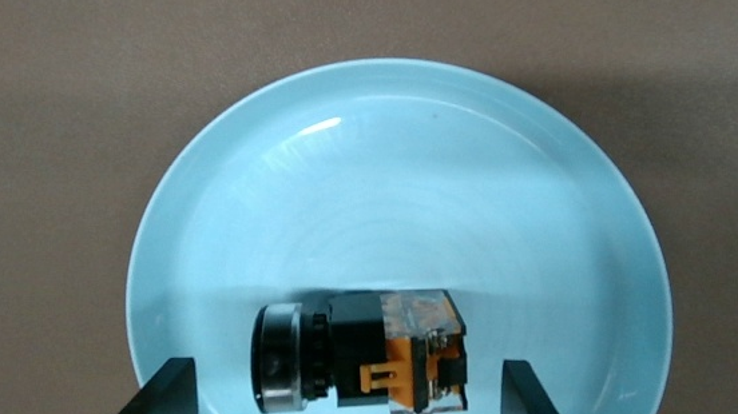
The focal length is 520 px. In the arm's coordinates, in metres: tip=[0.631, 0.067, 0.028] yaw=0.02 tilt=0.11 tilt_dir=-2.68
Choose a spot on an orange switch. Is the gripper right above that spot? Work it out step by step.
Orange switch: at (362, 350)
Where the gripper would land: (348, 388)
Gap right in the picture: about 0.005 m
Gap up in the picture: about 0.014 m
Picture right, in the arm's axes = (cos(yaw), sin(yaw)) = (cos(0.02), sin(0.02)) = (1.000, 0.020)
Picture up, in the arm's axes = (-sin(yaw), cos(yaw)) = (-0.020, 1.000)
Move = gap right * picture right + gap up * picture up = 0.005 * (1.000, 0.020) + 0.014 * (-0.020, 1.000) = (0.005, 0.014) m
Goal = tip + move = (0.631, 0.067) + (0.005, 0.014) = (0.636, 0.081) m
Distance to move = sqrt(0.005^2 + 0.014^2) = 0.015 m
Lined up (within 0.02 m)? 0.015 < 0.02, so yes
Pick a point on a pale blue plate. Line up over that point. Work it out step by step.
Pale blue plate: at (591, 214)
Where the gripper would land: (348, 388)
Gap right in the picture: about 0.079 m
Gap up in the picture: about 0.051 m
Picture right, in the arm's axes = (cos(yaw), sin(yaw)) = (cos(0.02), sin(0.02)) = (1.000, 0.020)
Picture up, in the arm's axes = (-sin(yaw), cos(yaw)) = (-0.020, 1.000)
Move = gap right * picture right + gap up * picture up = 0.079 * (1.000, 0.020) + 0.051 * (-0.020, 1.000) = (0.078, 0.053) m
Goal = tip + move = (0.631, 0.067) + (0.078, 0.053) = (0.709, 0.120) m
Distance to move = sqrt(0.078^2 + 0.053^2) = 0.094 m
Lined up before moving (within 0.02 m)? 0.094 >= 0.02, so no
